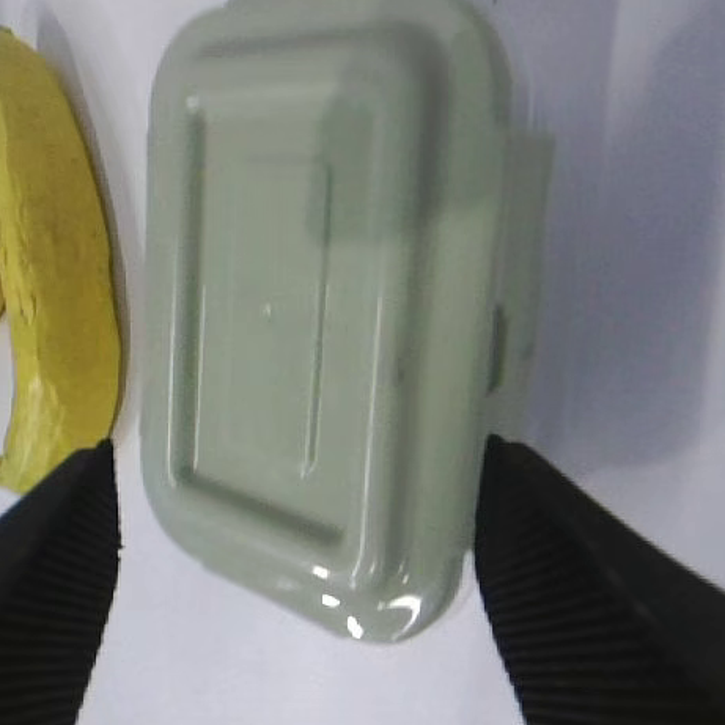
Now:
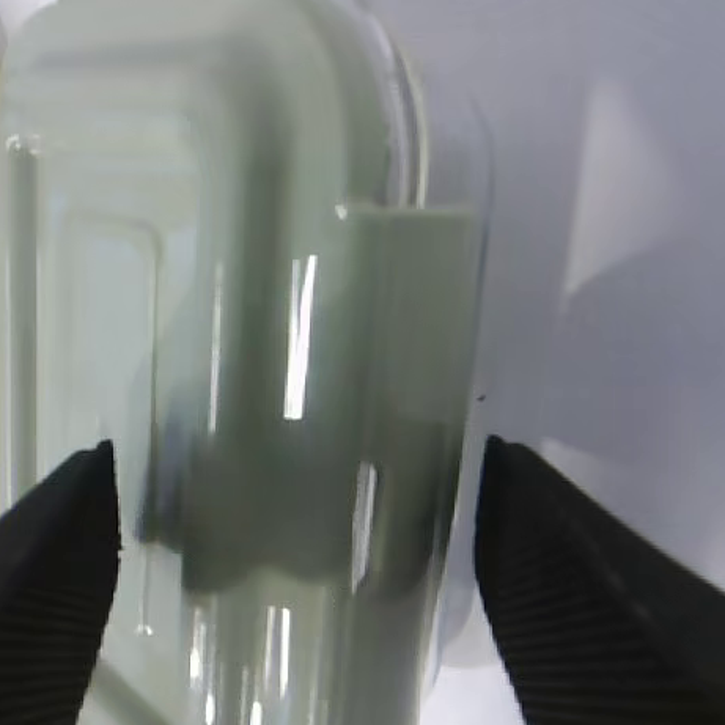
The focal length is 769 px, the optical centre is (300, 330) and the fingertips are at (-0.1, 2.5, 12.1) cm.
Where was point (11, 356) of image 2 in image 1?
[181, 274]
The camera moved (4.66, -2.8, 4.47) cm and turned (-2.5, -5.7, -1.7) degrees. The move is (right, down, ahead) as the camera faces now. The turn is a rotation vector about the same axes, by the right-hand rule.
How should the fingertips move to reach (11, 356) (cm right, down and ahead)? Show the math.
In image 1: (181, 274)
Lens distortion: small
Without the rotation = (181, 274) rotated by (2.5, 5.7, 1.7) degrees = (260, 239)
Shift in x = 260 − 11 = 249 px
Pixels from centre = 260 − 300 = -40 px
Depth = (focal length × move right − pixels from centre × move ahead) / shift = (769 × 4.66 − (-40) × 4.47) / 249 = (3583.54 − (-178.8)) / 249 = 3762.34 / 249 = 15.1 cm
Right of the camera = (x − centre x) × depth / focal length = (11 − 300) × 15.1 / 769 = -5.7 cm
Down from the camera = (y − centre y) × depth / focal length = (356 − 330) × 15.1 / 769 = 0.5 cm
From the fingertips = (right, down, depth) − fingertips = (-5.7, 0.5, 15.1) − (-0.1, 2.5, 12.1) = (-5.6, -2.0, 3.0) cm
Between the fingers? no
